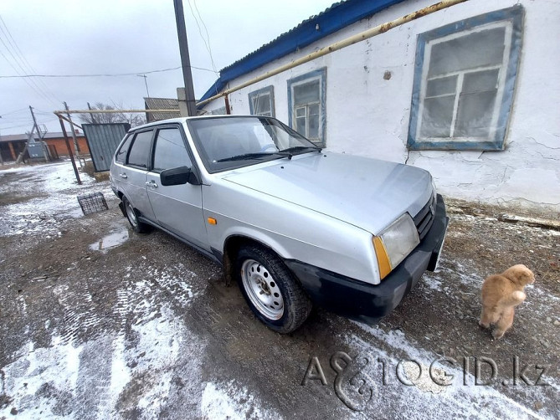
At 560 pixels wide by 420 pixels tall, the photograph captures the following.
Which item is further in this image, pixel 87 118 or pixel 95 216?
pixel 87 118

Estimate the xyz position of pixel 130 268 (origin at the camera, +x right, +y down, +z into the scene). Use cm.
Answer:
(-185, 73, 304)

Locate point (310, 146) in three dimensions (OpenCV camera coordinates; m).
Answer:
(0.36, -0.74, 2.90)

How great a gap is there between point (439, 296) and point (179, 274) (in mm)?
2668

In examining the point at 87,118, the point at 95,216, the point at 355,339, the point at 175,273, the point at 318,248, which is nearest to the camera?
the point at 318,248

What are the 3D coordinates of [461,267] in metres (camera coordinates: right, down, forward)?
(1.94, 0.61, 2.66)

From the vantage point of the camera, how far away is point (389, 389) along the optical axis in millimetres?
1529

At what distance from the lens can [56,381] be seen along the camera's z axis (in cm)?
169

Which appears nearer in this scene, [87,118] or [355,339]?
[355,339]

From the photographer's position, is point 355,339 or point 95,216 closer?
point 355,339

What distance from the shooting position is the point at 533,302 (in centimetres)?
214

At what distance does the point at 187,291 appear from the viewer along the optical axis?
8.32 feet

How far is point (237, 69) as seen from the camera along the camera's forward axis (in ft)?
26.6

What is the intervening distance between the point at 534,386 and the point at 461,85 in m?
4.07

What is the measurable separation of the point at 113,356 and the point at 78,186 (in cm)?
926

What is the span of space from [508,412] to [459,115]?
13.3 ft

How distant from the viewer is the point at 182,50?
6.81 m

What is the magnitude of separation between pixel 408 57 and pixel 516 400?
4.72 m

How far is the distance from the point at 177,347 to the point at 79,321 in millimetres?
1089

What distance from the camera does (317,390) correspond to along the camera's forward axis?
1548mm

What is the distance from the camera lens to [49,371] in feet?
5.79

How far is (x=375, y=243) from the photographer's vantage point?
1312 millimetres

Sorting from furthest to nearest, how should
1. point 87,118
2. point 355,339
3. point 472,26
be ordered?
point 87,118 → point 472,26 → point 355,339
